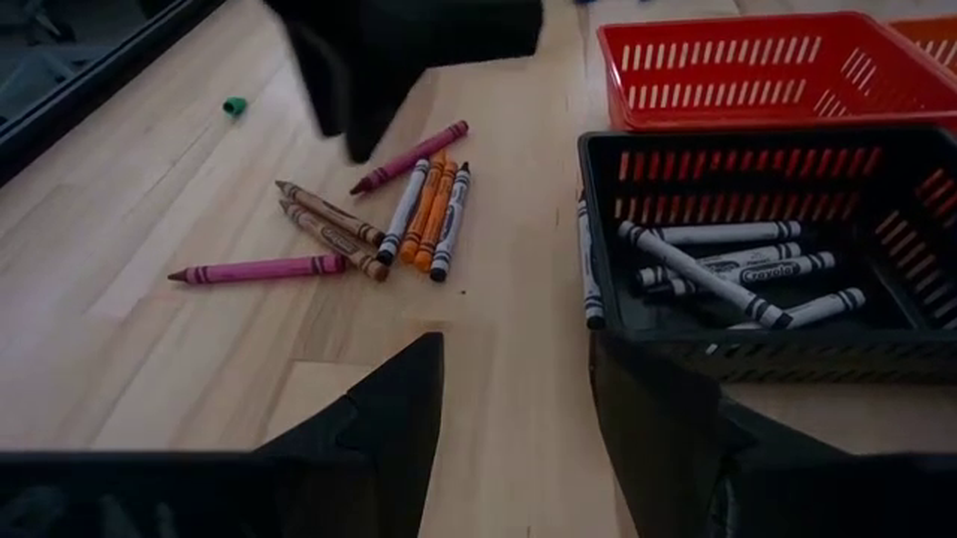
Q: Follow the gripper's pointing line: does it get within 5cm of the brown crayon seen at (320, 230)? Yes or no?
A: No
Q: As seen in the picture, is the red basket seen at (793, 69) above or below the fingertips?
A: Above
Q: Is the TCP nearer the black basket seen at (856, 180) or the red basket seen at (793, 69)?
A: black basket
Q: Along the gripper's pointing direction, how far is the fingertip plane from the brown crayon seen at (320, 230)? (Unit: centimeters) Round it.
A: 16
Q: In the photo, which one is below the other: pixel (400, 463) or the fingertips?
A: Pixel (400, 463)
